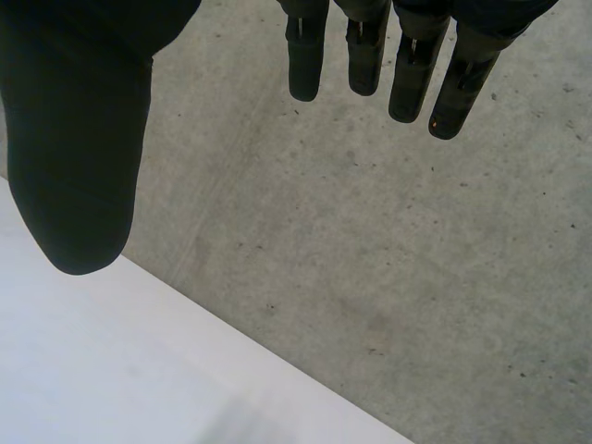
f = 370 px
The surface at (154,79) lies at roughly 29.0 in from the camera.
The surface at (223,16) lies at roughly 27.5 in from the camera.
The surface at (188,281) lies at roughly 29.2 in from the camera.
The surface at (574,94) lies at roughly 22.6 in from the camera.
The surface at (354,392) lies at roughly 26.7 in from the camera.
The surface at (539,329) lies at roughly 23.9 in from the camera.
